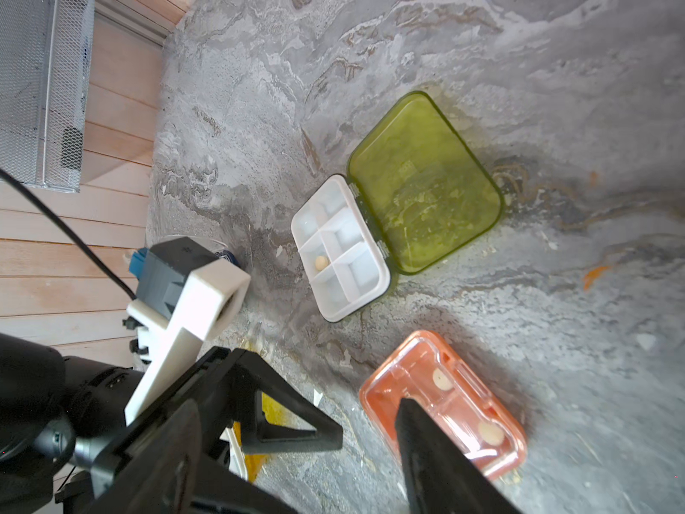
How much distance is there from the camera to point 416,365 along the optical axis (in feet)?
0.601

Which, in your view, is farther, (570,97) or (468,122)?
(468,122)

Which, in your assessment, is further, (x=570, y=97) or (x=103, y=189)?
(x=103, y=189)

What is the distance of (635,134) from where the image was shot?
142 millimetres

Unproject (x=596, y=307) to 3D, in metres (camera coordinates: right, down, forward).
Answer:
(0.112, 0.021, 0.147)

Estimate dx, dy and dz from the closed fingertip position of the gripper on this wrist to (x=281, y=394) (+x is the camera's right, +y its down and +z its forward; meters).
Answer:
(-0.027, 0.034, 0.089)

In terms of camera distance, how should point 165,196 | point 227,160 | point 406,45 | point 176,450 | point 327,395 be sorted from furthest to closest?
point 165,196
point 227,160
point 327,395
point 406,45
point 176,450

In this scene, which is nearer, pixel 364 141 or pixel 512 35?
pixel 512 35

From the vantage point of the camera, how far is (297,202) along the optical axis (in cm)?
27.3

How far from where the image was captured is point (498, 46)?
17.5 cm

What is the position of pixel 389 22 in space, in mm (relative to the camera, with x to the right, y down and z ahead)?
(33, -163, 219)

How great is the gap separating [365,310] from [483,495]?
0.158m

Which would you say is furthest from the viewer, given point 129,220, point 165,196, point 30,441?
point 129,220

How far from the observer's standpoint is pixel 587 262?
15.0 centimetres

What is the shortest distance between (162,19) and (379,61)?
605 millimetres

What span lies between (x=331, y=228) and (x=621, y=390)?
16.6cm

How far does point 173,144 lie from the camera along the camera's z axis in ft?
1.620

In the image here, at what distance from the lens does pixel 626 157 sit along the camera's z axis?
0.143 meters

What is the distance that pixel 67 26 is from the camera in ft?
1.365

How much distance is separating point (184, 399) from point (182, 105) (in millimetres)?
505

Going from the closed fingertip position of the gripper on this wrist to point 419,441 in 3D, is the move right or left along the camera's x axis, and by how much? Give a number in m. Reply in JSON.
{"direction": "right", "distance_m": 0.034}

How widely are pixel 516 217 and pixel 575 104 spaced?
0.053 meters

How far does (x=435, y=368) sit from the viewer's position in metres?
0.177

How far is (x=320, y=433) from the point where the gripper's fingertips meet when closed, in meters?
0.103

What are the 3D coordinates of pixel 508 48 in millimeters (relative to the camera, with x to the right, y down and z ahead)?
(90, -107, 172)

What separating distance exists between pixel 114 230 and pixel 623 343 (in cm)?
75.3

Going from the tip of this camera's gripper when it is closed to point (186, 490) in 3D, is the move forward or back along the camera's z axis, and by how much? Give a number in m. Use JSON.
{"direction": "back", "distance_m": 0.017}
